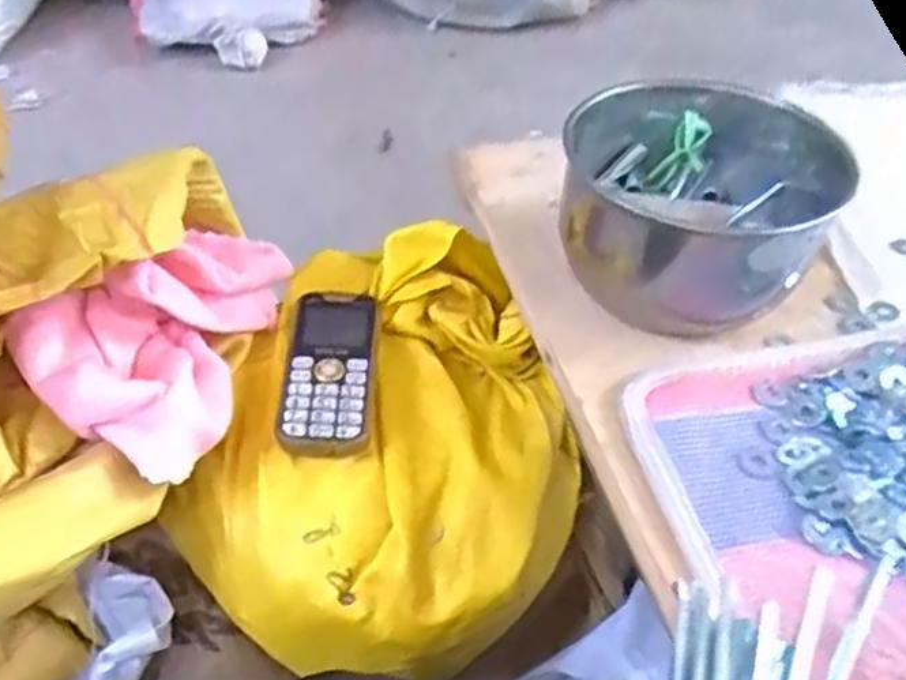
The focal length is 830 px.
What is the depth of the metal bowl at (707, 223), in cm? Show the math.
Endpoints: (561, 191), (857, 191)
Physical span ≈ 18.7 cm
Span in the image = 857 - 561 = 296 px
Distance = focal length · physical span / span in the image = 830 · 18.7 / 296 = 52.4 cm
